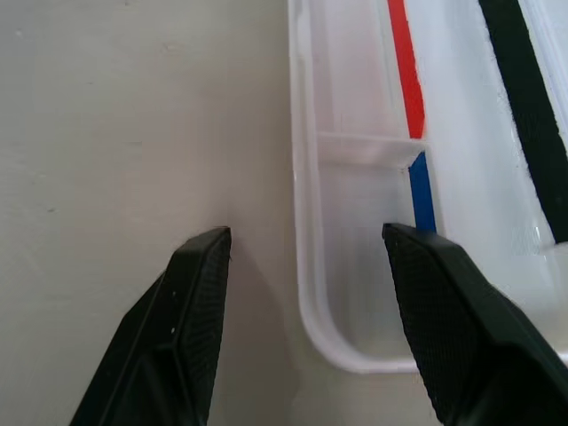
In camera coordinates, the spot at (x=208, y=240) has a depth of 3.4 in.
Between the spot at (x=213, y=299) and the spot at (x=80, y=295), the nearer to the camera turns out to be the spot at (x=213, y=299).
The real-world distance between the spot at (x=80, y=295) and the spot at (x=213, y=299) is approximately 1.8 in.
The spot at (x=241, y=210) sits 4.4 in from the camera.
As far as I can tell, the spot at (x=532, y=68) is 5.3 in from the camera.
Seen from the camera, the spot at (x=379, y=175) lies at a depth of 4.8 in.
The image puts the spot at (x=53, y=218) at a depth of 4.2 in.
